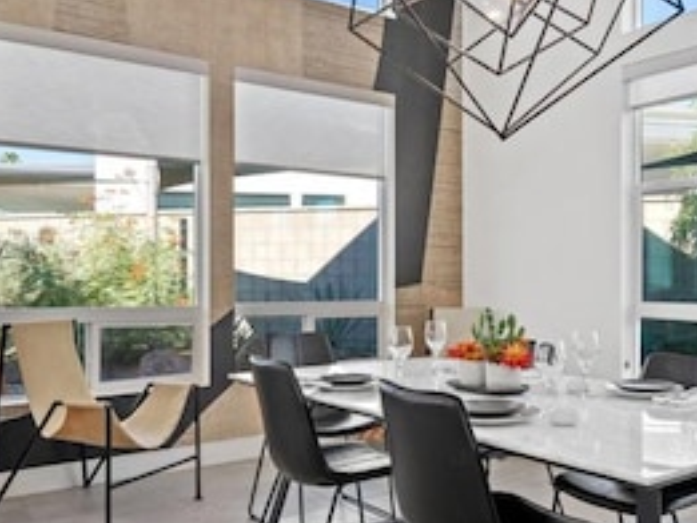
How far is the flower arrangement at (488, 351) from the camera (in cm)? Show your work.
Opposite edges: (443, 351), (534, 351)
Physical span ≈ 32.2 cm
Apparent span = 534 − 443 = 91 px
Focal length ≈ 790 px
Distance = focal length × physical span / apparent span = 790 × 32.2 / 91 = 279.5 cm
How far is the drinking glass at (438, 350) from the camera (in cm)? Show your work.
Opposite edges: (436, 317), (436, 377)
Physical span ≈ 25.5 cm
Apparent span = 377 − 317 = 60 px
Distance = focal length × physical span / apparent span = 790 × 25.5 / 60 = 335.8 cm
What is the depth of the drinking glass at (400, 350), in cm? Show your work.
Opposite edges: (406, 324), (393, 375)
Physical span ≈ 22.9 cm
Apparent span = √((406 − 393)² + (375 − 324)²) = 53 px
Distance = focal length × physical span / apparent span = 790 × 22.9 / 53 = 341.3 cm
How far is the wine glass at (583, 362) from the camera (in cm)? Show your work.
Opposite edges: (584, 331), (584, 394)
Physical span ≈ 23.9 cm
Apparent span = 394 − 331 = 63 px
Distance = focal length × physical span / apparent span = 790 × 23.9 / 63 = 299.7 cm
